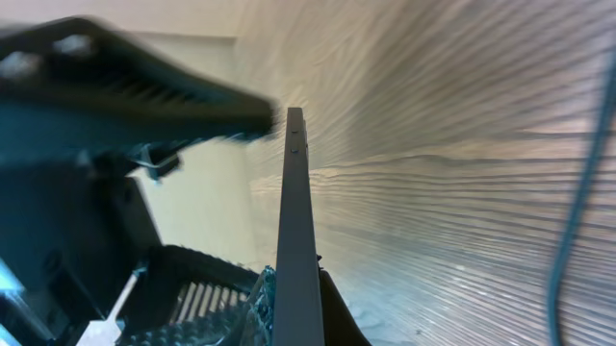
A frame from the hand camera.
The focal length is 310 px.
### Point column 48, row 94: less than 10 cm from camera? Reply YES or NO.
YES

### What's the distance to point column 523, row 118 from the camera position, in centimetres? No need to be exact. Just the number.
16

### Find the depth of point column 512, row 50. I need it in centimetres. No need to be exact. Just the number.
16

### Give the depth of point column 166, row 50 relative to the camera. I need it in centimetres. No need to be exact. Just the number.
87

### Is point column 48, row 177 farther from the camera than point column 236, row 68? Reply YES or NO.
NO

### How far away from the viewer does point column 535, row 86 sit, in centimetres? No need to be exact. Just the number.
15

